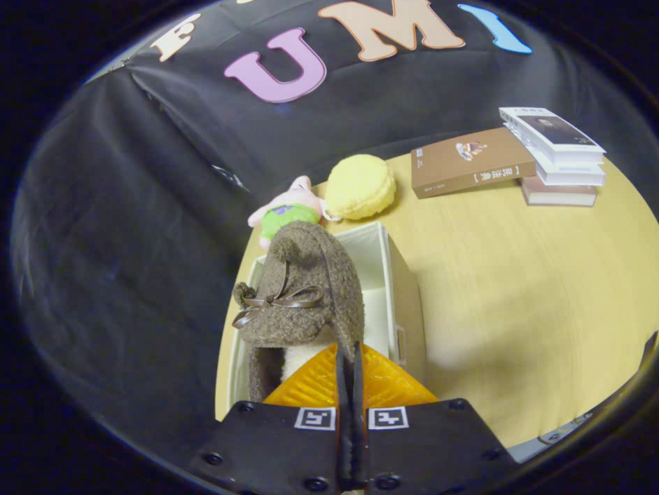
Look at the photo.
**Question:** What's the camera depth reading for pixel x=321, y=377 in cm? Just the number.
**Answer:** 9.9

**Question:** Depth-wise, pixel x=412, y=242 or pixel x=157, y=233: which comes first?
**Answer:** pixel x=412, y=242

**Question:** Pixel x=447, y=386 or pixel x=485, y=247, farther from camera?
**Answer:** pixel x=485, y=247

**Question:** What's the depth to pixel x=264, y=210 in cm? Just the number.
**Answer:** 56.3

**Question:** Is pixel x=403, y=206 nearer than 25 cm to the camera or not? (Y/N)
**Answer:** N

